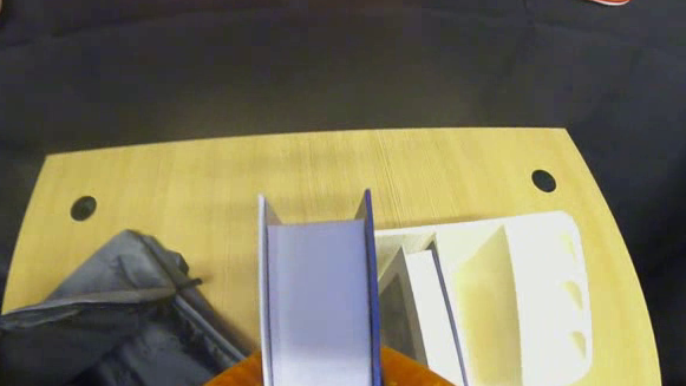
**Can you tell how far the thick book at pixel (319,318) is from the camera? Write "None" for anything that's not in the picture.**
10.5 centimeters

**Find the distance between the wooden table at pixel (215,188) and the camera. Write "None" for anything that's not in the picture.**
61.6 centimeters

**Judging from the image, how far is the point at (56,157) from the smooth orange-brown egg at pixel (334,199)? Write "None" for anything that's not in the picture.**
None

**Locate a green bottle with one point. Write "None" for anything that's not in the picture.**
None

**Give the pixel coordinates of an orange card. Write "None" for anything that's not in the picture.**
None

